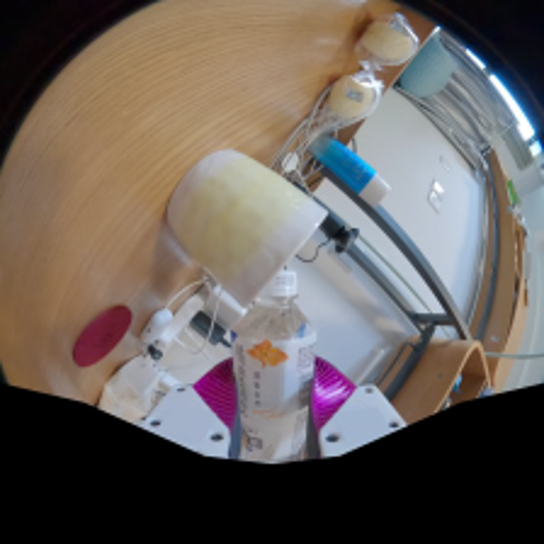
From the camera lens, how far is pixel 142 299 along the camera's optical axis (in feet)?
0.610

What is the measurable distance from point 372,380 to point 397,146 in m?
0.879

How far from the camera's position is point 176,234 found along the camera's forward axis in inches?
5.33

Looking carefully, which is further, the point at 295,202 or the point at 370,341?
the point at 370,341

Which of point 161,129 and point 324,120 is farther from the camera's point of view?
point 324,120

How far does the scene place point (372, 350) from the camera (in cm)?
52.1

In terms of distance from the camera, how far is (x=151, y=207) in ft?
0.358

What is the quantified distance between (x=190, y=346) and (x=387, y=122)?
3.747 feet

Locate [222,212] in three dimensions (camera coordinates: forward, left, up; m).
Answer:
(0.111, 0.028, 0.032)

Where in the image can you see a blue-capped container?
(350, 168)

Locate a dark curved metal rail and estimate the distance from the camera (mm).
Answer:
(418,256), 332 mm

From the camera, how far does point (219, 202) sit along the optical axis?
0.365 feet

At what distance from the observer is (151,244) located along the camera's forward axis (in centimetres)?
13.8

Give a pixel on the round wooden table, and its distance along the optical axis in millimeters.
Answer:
[122, 146], 57 millimeters

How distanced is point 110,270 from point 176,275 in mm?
121

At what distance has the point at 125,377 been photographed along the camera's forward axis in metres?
0.224

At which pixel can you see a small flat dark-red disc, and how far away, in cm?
(100, 336), 13.5 cm

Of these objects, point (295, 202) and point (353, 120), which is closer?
point (295, 202)

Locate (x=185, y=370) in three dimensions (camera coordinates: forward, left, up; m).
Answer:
(0.443, 0.212, -0.242)

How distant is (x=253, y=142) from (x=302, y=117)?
0.078 metres

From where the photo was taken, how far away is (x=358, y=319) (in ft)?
1.720
